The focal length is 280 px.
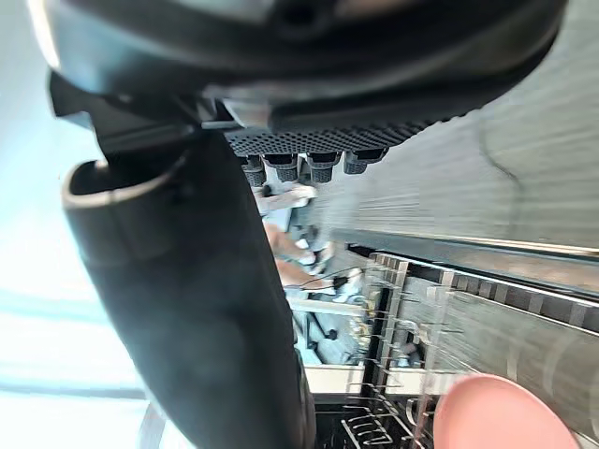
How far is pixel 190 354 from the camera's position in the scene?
0.06m

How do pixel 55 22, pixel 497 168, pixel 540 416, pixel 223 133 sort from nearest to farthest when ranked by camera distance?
pixel 55 22 < pixel 223 133 < pixel 540 416 < pixel 497 168

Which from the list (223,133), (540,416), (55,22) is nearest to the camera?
(55,22)

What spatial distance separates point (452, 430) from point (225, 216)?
509 millimetres

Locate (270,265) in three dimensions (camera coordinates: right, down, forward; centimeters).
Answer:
(-0.9, 1.0, 7.3)

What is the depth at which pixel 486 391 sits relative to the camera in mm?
372

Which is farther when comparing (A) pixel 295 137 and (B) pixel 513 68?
(A) pixel 295 137

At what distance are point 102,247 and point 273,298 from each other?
0.123ft

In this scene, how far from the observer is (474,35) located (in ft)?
0.14

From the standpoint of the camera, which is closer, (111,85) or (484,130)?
(111,85)

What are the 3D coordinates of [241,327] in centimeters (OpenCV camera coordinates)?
(-1.4, 2.3, 6.4)

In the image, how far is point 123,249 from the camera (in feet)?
0.17

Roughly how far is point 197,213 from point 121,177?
1.5cm

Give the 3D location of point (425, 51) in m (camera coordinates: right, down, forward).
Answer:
(0.019, -0.028, 0.044)

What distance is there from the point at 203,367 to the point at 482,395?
0.45 m

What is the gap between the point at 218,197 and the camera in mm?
61

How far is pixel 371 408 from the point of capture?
572mm

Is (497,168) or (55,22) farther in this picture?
(497,168)

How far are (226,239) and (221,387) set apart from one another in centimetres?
3.3

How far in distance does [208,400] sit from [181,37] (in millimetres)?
70

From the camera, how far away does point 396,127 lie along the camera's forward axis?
0.07 metres

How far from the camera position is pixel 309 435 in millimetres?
89

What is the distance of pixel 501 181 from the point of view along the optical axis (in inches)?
34.39
